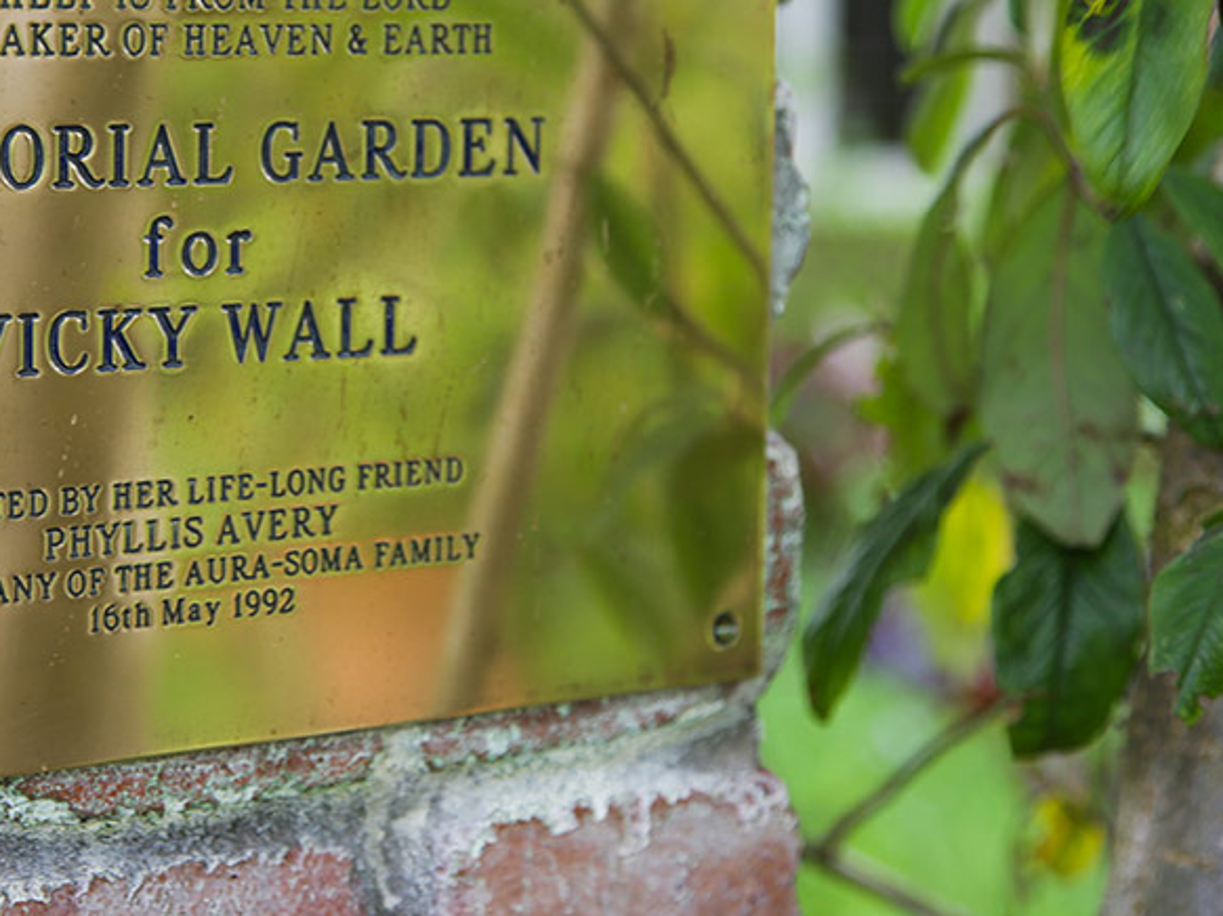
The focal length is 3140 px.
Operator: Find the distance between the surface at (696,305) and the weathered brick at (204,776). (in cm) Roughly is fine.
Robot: It comes to 15 centimeters.
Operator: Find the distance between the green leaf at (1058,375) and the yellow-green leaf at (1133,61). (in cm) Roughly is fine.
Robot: It comes to 13 centimeters.
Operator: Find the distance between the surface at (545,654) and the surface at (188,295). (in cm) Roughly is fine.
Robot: It comes to 12 centimeters.
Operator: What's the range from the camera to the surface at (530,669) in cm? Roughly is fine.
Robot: 69 centimeters from the camera.
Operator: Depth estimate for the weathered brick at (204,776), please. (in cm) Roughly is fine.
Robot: Around 66 centimeters.
